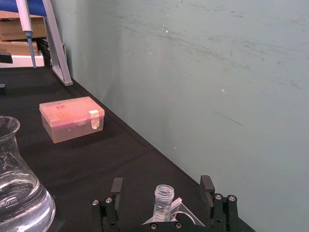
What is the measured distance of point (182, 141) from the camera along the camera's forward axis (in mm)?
854

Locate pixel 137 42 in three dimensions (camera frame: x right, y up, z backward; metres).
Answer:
(-0.079, 0.355, -0.904)

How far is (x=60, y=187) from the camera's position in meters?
0.308

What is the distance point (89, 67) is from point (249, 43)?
108.9 centimetres

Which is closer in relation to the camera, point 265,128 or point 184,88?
point 265,128

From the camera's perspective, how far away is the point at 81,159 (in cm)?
36.7

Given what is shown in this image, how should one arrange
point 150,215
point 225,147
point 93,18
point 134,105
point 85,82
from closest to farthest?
point 150,215, point 225,147, point 134,105, point 93,18, point 85,82

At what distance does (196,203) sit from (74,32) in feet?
4.782

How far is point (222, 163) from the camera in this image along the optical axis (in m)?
0.724

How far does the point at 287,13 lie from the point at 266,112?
0.862 ft

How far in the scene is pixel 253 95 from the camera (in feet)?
1.900

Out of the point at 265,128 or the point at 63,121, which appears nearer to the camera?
the point at 63,121

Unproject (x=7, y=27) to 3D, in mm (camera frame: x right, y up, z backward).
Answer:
(-1118, 682, -1446)

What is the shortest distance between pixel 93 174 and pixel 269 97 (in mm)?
516

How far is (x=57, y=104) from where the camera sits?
0.415 meters

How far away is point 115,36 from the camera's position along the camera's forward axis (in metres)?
1.018

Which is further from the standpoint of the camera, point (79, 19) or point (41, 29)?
point (41, 29)

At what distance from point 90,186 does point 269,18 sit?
23.38 inches

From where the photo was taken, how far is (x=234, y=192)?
0.722m

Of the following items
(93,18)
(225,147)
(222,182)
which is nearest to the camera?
(225,147)

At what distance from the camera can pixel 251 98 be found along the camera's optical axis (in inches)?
23.16

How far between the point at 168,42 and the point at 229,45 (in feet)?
0.854

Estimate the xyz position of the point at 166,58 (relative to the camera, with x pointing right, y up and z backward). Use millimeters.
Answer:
(51, 245, -803)
